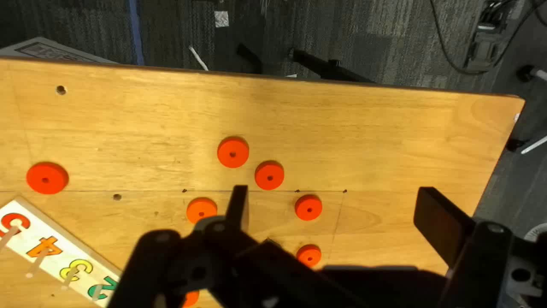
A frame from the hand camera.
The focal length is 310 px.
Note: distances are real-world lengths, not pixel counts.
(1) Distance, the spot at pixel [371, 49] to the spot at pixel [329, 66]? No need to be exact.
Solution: around 19 inches
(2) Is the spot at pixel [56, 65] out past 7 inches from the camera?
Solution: yes
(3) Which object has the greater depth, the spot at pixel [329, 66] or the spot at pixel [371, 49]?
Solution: the spot at pixel [371, 49]
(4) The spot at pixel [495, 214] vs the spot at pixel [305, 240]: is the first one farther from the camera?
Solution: yes
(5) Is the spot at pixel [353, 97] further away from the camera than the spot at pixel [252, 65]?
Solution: no
